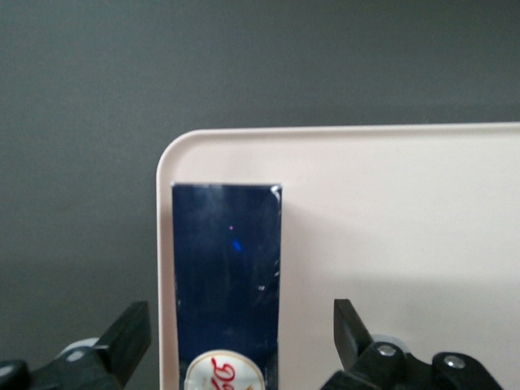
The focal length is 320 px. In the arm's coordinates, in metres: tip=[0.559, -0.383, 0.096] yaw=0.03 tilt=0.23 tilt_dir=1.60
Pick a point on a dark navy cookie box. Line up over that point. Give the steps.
Dark navy cookie box: at (227, 275)
Going straight down, the gripper lands at: (240, 294)
Offset right in the picture ≈ -0.008 m
Offset up in the picture ≈ 0.011 m
Picture right, in the arm's axes = (cos(yaw), sin(yaw)) = (cos(0.03), sin(0.03)) = (1.000, 0.030)
Picture up, in the arm's axes = (-sin(yaw), cos(yaw)) = (-0.030, 1.000)
Move = offset right * picture right + offset up * picture up = -0.008 * (1.000, 0.030) + 0.011 * (-0.030, 1.000) = (-0.008, 0.011) m
Goal = tip + move = (0.559, -0.383) + (-0.008, 0.011) = (0.551, -0.372) m
Length of the move = sqrt((-0.008)^2 + 0.011^2) = 0.014 m
Lined up already (within 0.02 m)? 0.014 < 0.02, so yes
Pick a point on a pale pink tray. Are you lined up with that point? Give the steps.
Pale pink tray: at (390, 227)
Going straight down, the gripper lands at: (240, 294)
Offset right in the picture ≈ 0.113 m
Offset up in the picture ≈ 0.034 m
Picture right, in the arm's axes = (cos(yaw), sin(yaw)) = (cos(0.03), sin(0.03)) = (1.000, 0.030)
Picture up, in the arm's axes = (-sin(yaw), cos(yaw)) = (-0.030, 1.000)
Move = offset right * picture right + offset up * picture up = 0.113 * (1.000, 0.030) + 0.034 * (-0.030, 1.000) = (0.112, 0.037) m
Goal = tip + move = (0.559, -0.383) + (0.112, 0.037) = (0.671, -0.346) m
Length of the move = sqrt(0.112^2 + 0.037^2) = 0.118 m
Lined up (within 0.02 m)? 0.118 >= 0.02, so no
